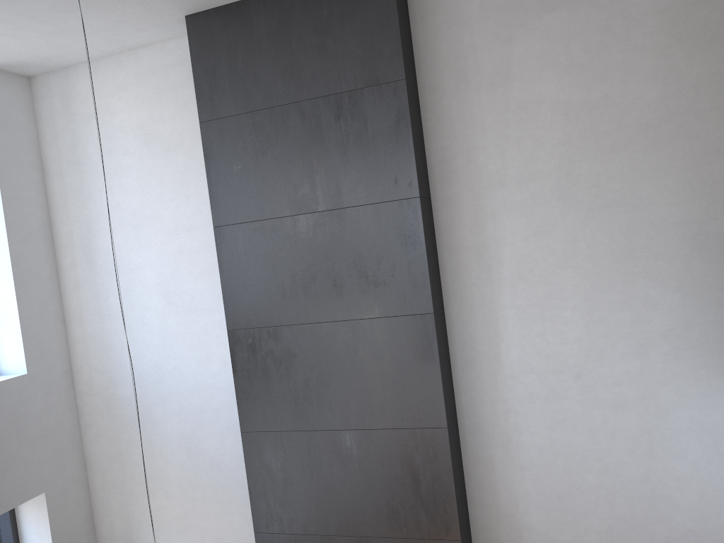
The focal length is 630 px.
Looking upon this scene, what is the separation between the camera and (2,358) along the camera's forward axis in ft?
16.3

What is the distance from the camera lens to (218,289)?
4.80 m

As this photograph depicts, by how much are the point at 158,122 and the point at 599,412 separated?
3800mm

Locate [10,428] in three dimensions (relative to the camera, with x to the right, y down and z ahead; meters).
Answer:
(-2.64, 1.18, 4.71)

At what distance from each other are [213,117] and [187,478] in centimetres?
284

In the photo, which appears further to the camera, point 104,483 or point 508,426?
point 104,483

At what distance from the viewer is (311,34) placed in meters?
4.06

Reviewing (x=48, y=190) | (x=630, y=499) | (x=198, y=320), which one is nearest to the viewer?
(x=630, y=499)

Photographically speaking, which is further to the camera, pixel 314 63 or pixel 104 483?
pixel 104 483

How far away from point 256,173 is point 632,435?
2.96m

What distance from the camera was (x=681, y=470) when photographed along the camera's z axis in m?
3.84

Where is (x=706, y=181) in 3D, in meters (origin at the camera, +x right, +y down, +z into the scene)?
(2.02, -0.53, 3.68)

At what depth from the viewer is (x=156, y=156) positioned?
16.0 ft

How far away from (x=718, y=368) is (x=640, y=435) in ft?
2.01

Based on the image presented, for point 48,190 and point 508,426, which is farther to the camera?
point 48,190

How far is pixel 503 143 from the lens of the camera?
4.03m

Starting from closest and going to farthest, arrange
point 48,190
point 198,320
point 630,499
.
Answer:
point 630,499, point 198,320, point 48,190

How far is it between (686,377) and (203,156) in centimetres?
344

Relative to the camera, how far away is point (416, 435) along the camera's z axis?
4040 mm

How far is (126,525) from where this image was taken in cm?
527

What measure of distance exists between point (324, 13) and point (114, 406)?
352 centimetres

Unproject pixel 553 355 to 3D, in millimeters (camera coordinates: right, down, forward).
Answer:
(1235, 544, 4034)

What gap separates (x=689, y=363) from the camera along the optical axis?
3782 millimetres
